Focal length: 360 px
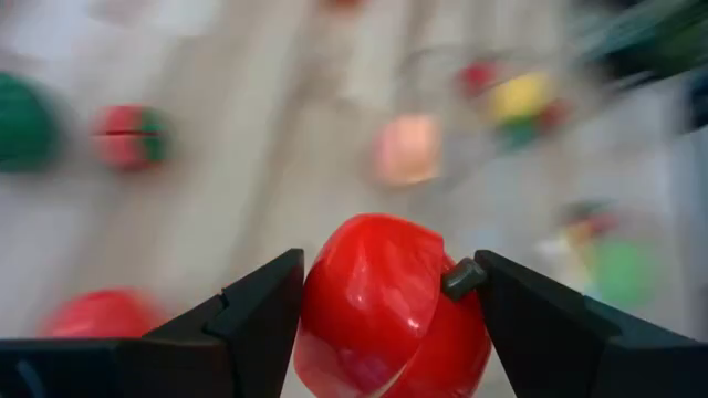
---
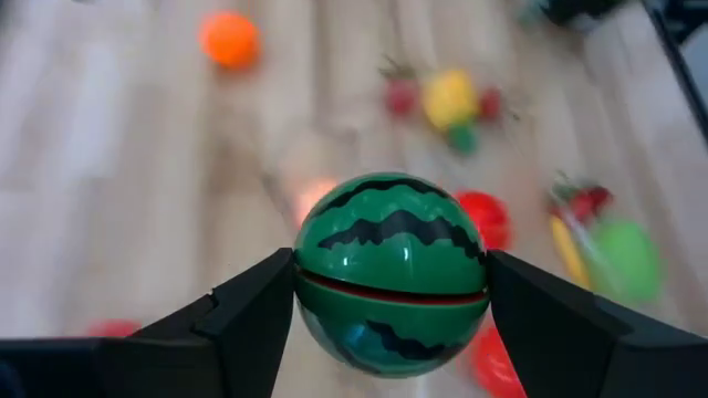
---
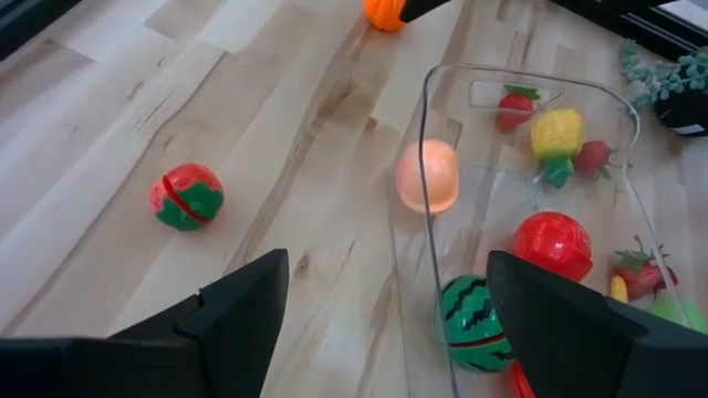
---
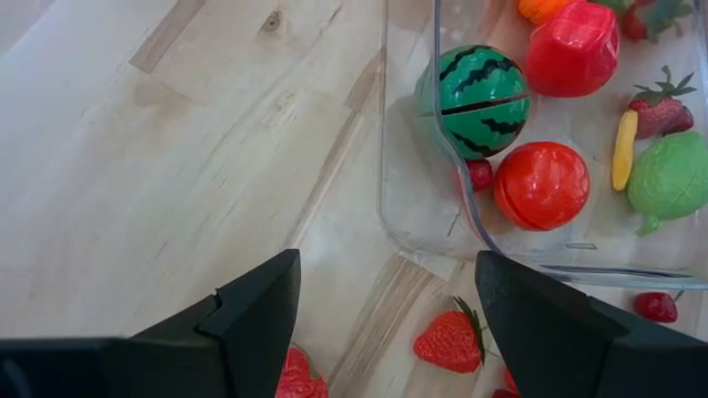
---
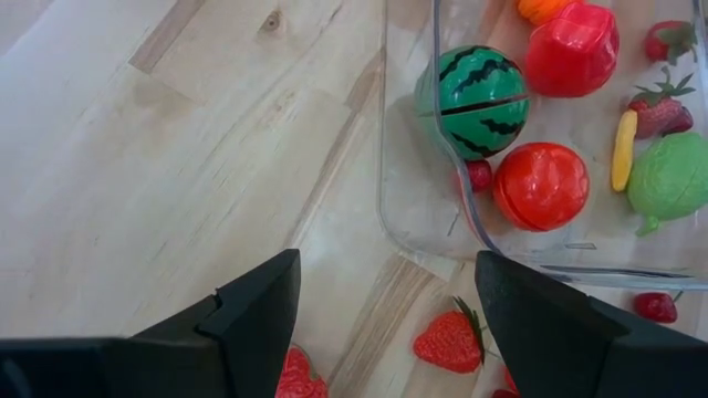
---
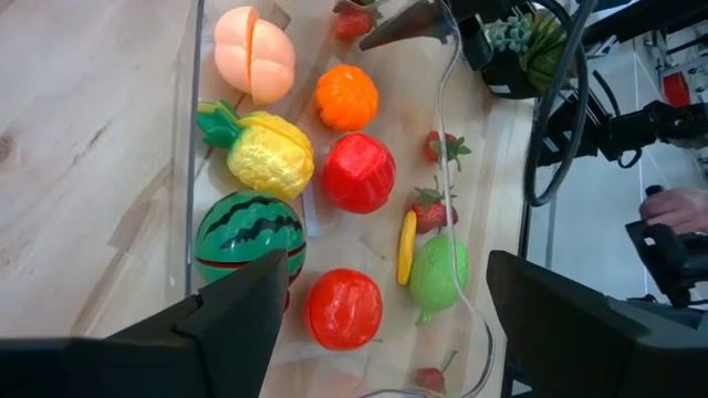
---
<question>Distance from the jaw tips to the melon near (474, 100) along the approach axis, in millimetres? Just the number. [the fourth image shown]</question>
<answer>93</answer>
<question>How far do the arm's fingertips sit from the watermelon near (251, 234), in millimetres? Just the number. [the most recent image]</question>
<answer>98</answer>
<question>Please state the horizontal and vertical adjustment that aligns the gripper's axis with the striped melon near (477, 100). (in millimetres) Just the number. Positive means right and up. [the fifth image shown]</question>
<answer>51, 42</answer>
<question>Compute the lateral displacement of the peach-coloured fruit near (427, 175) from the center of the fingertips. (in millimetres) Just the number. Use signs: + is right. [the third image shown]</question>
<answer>42</answer>
